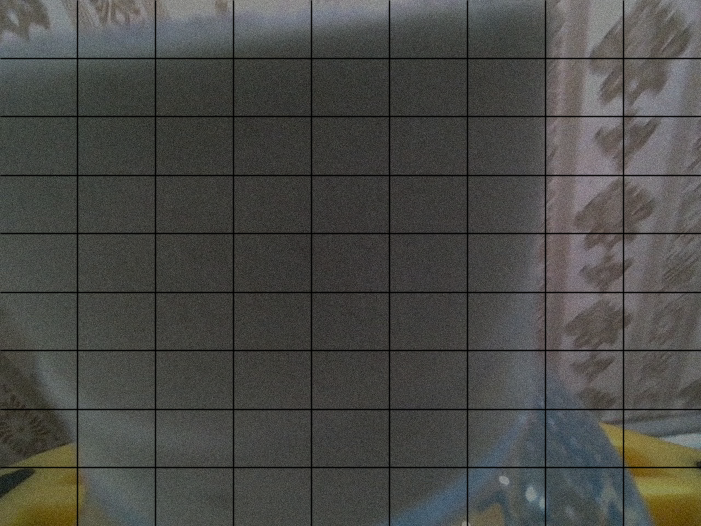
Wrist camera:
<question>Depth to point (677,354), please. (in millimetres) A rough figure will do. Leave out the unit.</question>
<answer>476</answer>
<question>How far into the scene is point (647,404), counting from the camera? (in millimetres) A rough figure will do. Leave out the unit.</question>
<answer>524</answer>
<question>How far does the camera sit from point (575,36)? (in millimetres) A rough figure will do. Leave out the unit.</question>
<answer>298</answer>
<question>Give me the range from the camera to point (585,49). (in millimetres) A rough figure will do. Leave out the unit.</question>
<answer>303</answer>
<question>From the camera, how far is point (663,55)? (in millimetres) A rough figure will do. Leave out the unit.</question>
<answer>305</answer>
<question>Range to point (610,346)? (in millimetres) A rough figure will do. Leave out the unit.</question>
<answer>470</answer>
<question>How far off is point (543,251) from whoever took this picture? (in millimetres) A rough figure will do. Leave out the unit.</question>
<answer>399</answer>
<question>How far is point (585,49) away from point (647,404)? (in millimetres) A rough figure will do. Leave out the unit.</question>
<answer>443</answer>
